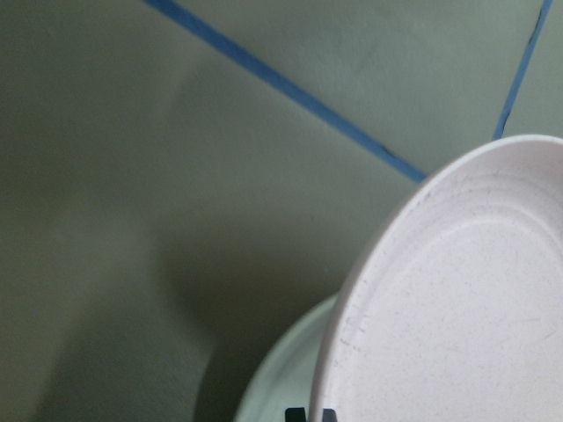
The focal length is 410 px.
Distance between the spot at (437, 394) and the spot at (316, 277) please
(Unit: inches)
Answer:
approximately 4.2 in
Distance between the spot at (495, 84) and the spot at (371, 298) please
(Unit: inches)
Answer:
approximately 10.2 in
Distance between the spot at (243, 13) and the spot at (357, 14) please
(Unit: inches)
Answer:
approximately 3.3 in
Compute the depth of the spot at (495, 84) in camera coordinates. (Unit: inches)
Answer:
approximately 13.4 in
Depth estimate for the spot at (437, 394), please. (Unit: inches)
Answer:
approximately 7.4 in
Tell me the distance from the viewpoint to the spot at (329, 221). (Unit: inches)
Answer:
approximately 10.8 in
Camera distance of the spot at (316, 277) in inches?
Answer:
approximately 10.7 in
